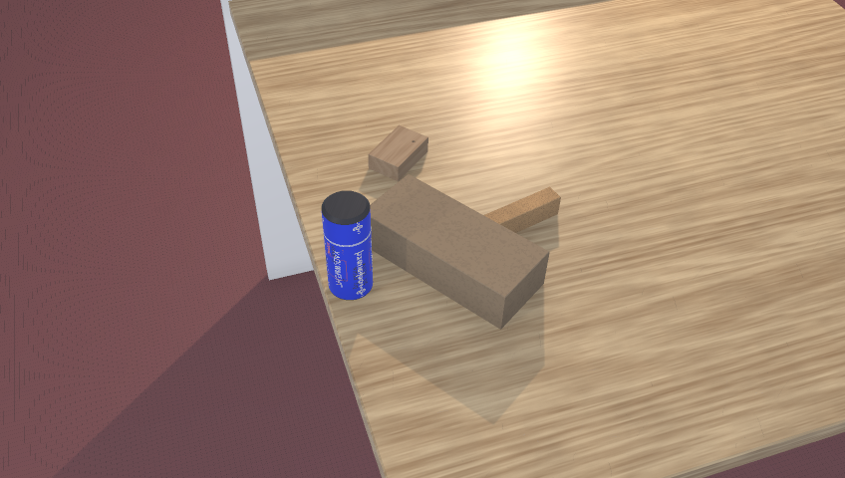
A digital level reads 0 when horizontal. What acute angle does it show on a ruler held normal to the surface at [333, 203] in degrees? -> Approximately 90°.
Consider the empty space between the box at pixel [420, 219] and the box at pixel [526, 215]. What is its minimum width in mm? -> Approximately 11mm.
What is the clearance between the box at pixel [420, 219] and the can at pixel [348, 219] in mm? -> Approximately 33mm.
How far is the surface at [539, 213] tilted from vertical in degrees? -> Approximately 0°.
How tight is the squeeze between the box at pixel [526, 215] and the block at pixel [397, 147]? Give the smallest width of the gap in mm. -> Approximately 143mm.
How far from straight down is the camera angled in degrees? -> Approximately 44°.
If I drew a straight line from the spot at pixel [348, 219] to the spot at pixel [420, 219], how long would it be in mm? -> Approximately 133mm.
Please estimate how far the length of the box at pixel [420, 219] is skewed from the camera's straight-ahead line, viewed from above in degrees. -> Approximately 52°.
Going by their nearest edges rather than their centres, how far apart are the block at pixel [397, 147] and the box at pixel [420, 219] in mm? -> Approximately 50mm.
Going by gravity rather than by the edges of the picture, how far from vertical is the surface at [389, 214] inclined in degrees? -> Approximately 90°.
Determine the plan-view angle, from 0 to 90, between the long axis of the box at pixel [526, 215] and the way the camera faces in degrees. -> Approximately 57°.
